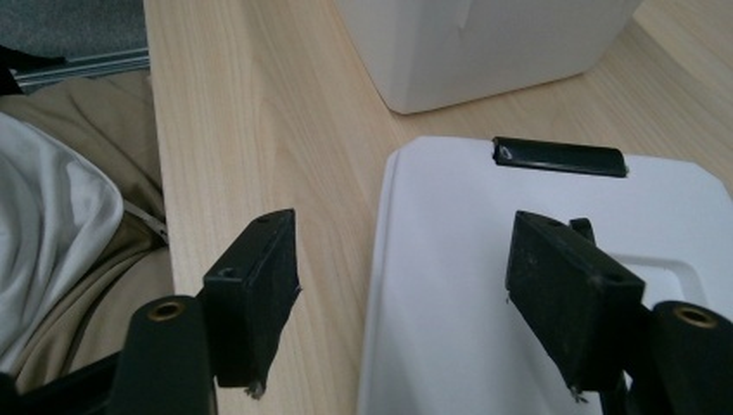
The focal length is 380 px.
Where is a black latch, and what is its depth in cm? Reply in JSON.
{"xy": [557, 156], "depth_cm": 19.4}
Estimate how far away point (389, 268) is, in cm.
16.8
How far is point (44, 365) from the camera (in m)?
0.229
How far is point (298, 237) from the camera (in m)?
0.203
